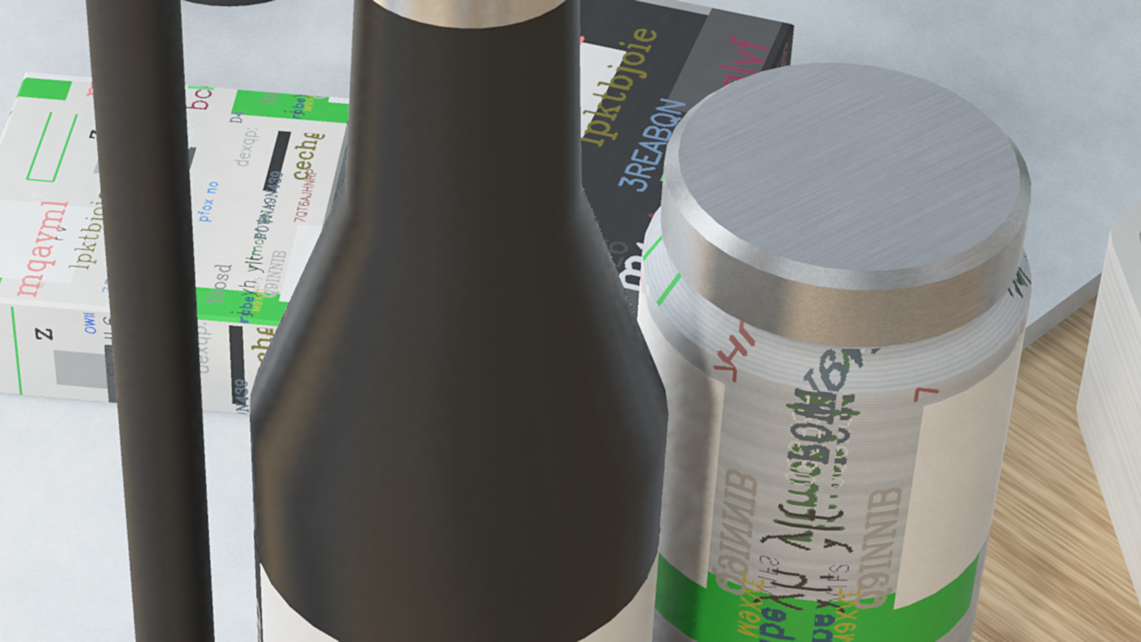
Quick one: depth of the jar at (833, 356)? Measure in m.
approx. 0.461 m

What's the camera depth reading for the spot at pixel (561, 200)? Measure in m.
approx. 0.409 m

So how far is the spot at pixel (561, 200) from the jar at (833, 356)? Measure in m.
approx. 0.069 m

